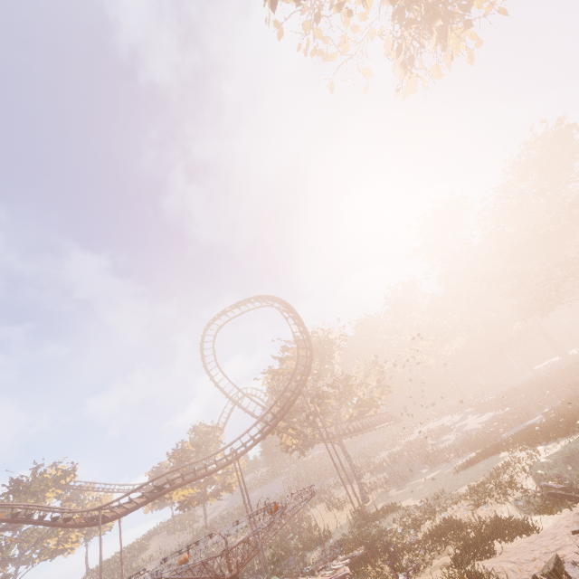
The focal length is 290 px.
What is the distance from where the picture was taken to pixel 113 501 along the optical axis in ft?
72.5

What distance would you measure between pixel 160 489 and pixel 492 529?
72.9 ft

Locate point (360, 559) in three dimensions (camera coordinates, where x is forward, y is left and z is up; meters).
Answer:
(14.98, -3.67, -13.97)

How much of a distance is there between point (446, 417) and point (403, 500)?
34.6 m

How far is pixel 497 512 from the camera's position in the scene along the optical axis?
12.4m

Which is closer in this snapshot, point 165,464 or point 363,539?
point 363,539

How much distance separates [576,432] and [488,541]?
336 inches

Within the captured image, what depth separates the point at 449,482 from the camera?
21156 mm

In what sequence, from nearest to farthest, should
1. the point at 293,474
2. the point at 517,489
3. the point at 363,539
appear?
the point at 517,489 < the point at 363,539 < the point at 293,474

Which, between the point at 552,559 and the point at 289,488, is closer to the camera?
the point at 552,559

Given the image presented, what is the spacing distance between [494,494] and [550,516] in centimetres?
355

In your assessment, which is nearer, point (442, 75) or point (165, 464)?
point (442, 75)

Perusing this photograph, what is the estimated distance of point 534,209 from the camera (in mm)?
53312

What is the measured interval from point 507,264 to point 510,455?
145ft

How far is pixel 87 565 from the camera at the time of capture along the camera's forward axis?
166 feet

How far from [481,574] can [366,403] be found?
26.4 m

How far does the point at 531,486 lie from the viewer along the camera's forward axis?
496 inches

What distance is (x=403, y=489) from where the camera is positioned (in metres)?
29.0

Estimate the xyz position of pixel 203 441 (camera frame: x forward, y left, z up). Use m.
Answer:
(41.81, 12.48, -22.02)

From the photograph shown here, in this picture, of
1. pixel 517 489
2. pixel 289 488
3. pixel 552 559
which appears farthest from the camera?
pixel 289 488

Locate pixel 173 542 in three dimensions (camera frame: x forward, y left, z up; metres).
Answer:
(50.44, 20.25, -44.05)

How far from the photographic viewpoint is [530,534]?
9.95 m

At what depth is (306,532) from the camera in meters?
28.1
